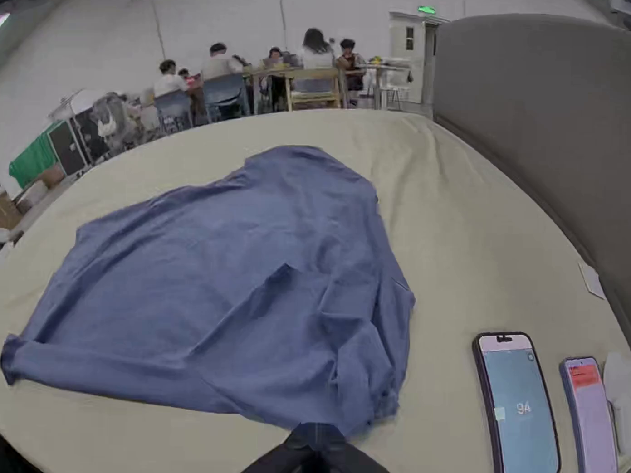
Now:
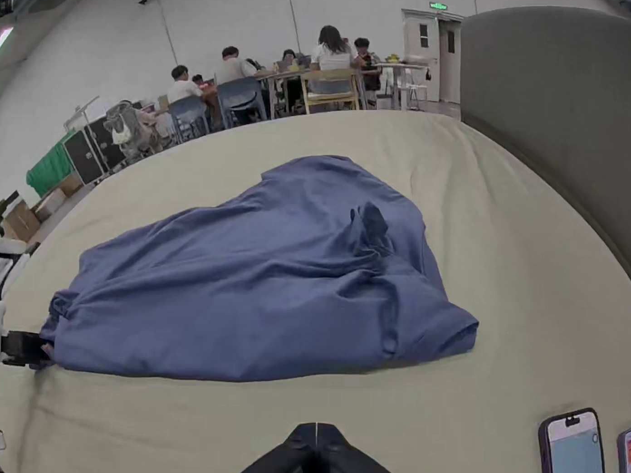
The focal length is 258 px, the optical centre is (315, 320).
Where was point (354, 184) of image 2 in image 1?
[322, 168]
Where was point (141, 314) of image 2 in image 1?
[136, 269]
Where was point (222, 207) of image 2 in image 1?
[211, 186]
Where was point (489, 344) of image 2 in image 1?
[425, 281]
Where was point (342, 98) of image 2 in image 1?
[324, 97]
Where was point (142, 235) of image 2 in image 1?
[136, 209]
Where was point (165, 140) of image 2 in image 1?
[149, 133]
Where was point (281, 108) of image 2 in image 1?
[264, 105]
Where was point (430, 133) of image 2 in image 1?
[398, 129]
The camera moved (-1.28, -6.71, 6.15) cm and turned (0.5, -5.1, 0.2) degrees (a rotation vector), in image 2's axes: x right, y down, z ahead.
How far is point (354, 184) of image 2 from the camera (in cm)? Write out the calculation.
Same point in image 1: (322, 168)
Lens distortion: too large to triangulate
Estimated depth: about 38.5 cm
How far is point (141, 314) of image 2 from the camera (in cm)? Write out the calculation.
Same point in image 1: (136, 269)
Lens distortion: too large to triangulate
Estimated depth: about 29.6 cm
